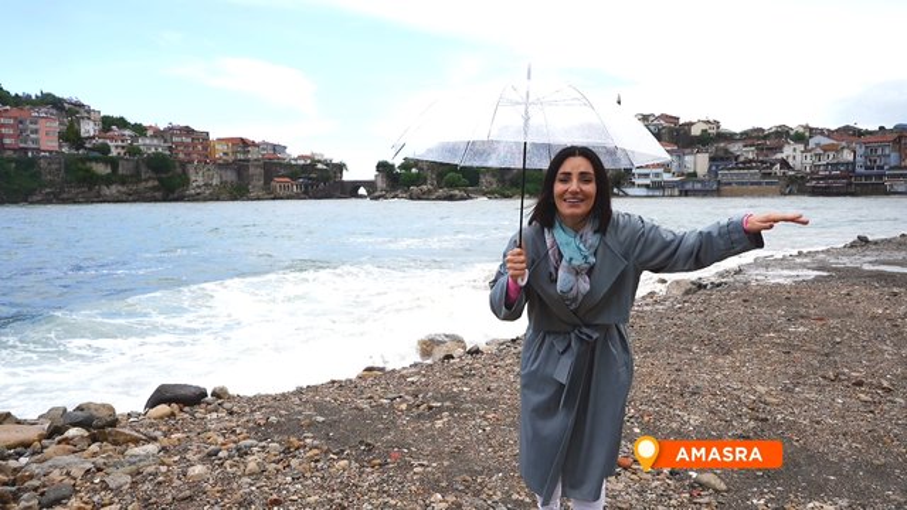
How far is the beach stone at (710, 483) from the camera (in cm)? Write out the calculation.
Opposite edges: (694, 477), (727, 489)
Physical size ≈ 23.4 cm
Size in the image = √((727 − 694)² + (489 − 477)²) = 35 px
Focal length ≈ 620 px
Depth = focal length × physical size / size in the image = 620 × 23.4 / 35 = 414.5 cm
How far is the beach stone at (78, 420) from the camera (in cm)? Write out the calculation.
Opposite edges: (62, 417), (95, 420)
Physical size ≈ 32.8 cm
Size in the image = √((95 − 62)² + (420 − 417)²) = 33 px
Depth = focal length × physical size / size in the image = 620 × 32.8 / 33 = 616.2 cm
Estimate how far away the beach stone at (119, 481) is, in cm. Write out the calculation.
Opposite edges: (105, 482), (131, 477)
Physical size ≈ 18.3 cm
Size in the image = √((131 − 105)² + (482 − 477)²) = 26 px
Depth = focal length × physical size / size in the image = 620 × 18.3 / 26 = 436.4 cm
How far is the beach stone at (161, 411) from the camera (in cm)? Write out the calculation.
Opposite edges: (145, 415), (173, 408)
Physical size ≈ 30.7 cm
Size in the image = √((173 − 145)² + (415 − 408)²) = 29 px
Depth = focal length × physical size / size in the image = 620 × 30.7 / 29 = 656.3 cm
